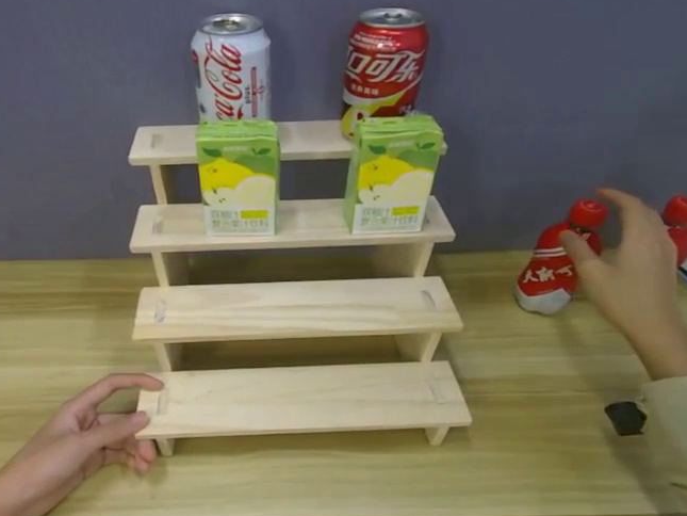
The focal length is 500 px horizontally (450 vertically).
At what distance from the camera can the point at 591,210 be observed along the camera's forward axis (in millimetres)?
549

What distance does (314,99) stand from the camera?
0.48 m

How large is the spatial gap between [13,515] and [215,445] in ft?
0.56

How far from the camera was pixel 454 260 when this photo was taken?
708mm

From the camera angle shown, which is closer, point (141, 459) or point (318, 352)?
point (141, 459)

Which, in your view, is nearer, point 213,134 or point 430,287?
point 213,134

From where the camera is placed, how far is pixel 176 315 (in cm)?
43.6

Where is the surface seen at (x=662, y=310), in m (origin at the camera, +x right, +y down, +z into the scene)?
(0.247, 0.046, 0.441)

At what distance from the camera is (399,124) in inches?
16.14

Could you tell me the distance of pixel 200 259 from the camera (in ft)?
2.09

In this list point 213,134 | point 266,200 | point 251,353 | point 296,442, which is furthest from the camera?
point 251,353

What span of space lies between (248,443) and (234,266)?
10.92 inches

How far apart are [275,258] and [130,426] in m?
0.34

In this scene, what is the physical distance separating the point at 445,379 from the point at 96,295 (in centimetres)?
41.9

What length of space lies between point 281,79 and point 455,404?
36.5 centimetres

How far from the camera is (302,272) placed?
0.68m

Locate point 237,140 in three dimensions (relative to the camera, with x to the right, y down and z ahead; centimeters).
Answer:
(-8.1, -10.1, 37.6)

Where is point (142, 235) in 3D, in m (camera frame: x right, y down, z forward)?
(-0.182, -0.022, 0.432)

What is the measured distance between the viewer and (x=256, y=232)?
43.9 centimetres

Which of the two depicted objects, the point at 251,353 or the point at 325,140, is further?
the point at 251,353

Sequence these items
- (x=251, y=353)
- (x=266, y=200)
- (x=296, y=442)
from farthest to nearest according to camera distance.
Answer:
(x=251, y=353), (x=296, y=442), (x=266, y=200)

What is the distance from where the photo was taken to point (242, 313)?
44.3cm

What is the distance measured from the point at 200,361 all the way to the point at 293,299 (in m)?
0.15
